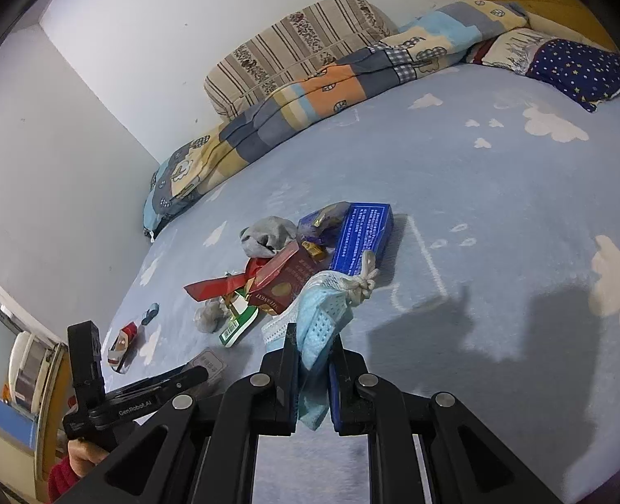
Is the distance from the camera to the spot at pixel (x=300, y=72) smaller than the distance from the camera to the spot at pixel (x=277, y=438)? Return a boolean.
false

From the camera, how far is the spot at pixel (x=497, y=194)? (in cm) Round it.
22 cm, roughly.

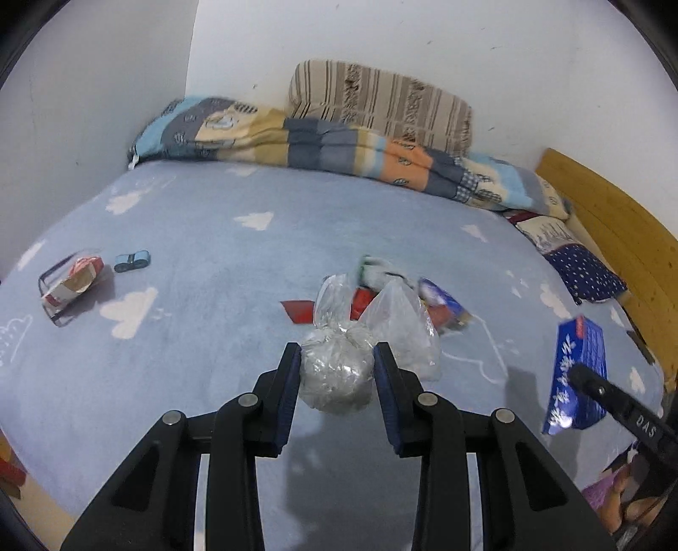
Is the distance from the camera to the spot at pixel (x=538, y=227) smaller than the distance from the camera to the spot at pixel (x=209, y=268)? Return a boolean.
false

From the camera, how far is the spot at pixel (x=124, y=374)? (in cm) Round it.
20 cm, roughly.

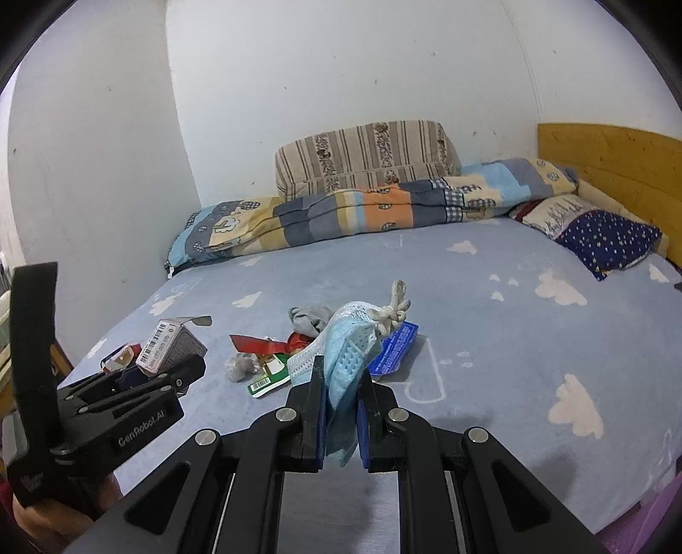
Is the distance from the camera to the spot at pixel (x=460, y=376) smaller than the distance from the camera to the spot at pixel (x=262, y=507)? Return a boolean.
false

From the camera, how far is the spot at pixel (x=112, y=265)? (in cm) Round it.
72 cm, roughly.

